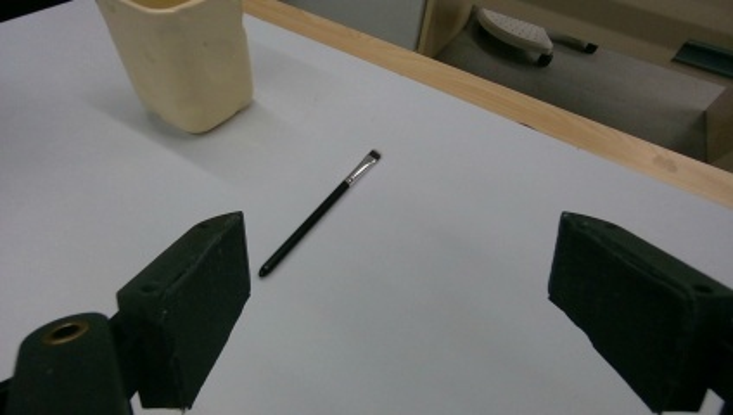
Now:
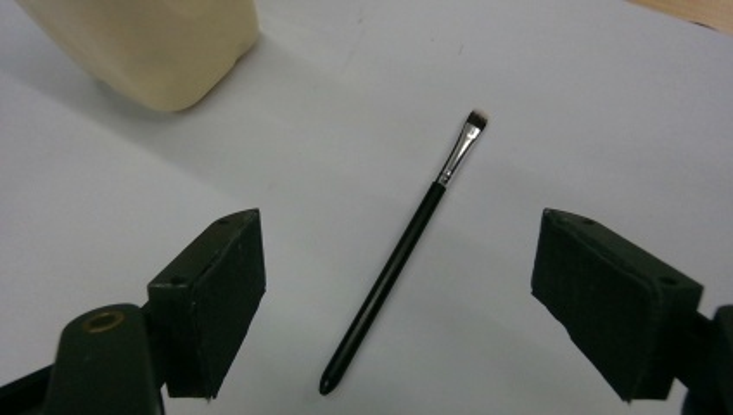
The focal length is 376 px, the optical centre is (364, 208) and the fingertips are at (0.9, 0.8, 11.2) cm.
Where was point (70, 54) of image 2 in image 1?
[141, 96]
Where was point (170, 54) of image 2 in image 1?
[202, 98]
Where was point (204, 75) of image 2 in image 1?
[217, 114]
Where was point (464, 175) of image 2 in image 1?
[362, 183]
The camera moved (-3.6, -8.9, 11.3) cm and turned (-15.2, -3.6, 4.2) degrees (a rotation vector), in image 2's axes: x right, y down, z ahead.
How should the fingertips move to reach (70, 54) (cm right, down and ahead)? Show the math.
Same point in image 1: (141, 96)
Lens distortion: small
Without the rotation = (141, 96) rotated by (15.2, 3.6, -4.2) degrees = (136, 0)
Shift in x = 136 - 70 = 66 px
Pixels from centre = 136 - 364 = -228 px
Depth = (focal length · move right - pixels from centre · move ahead) / shift = (376 · (-3.6) - (-228) · 11.3) / 66 = (-1353.6 - (-2576.4)) / 66 = 1222.8 / 66 = 18.5 cm
Right of the camera ≈ -14.6 cm
Down from the camera ≈ -7.7 cm
Offset = (right, down, depth) - fingertips = (-14.6, -7.7, 18.5) - (0.9, 0.8, 11.2) = (-15.5, -8.5, 7.3) cm
Between the fingers? no
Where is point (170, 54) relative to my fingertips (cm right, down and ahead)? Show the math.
Same point in image 1: (202, 98)
Lens distortion: small
Without the rotation = (202, 98) rotated by (15.2, 3.6, -4.2) degrees = (200, -4)
Shift in y = -4 - 54 = -58 px
Pixels from centre = -4 - 208 = -212 px
Depth = (focal length · move down - pixels from centre · move ahead) / shift = (376 · (-8.9) - (-212) · 11.3) / (-58) = (-3346.4 - (-2395.6)) / (-58) = -950.8 / (-58) = 16.4 cm
Right of the camera ≈ -8.6 cm
Down from the camera ≈ -6.8 cm
Offset = (right, down, depth) - fingertips = (-8.6, -6.8, 16.4) - (0.9, 0.8, 11.2) = (-9.5, -7.6, 5.2) cm
Between the fingers? no
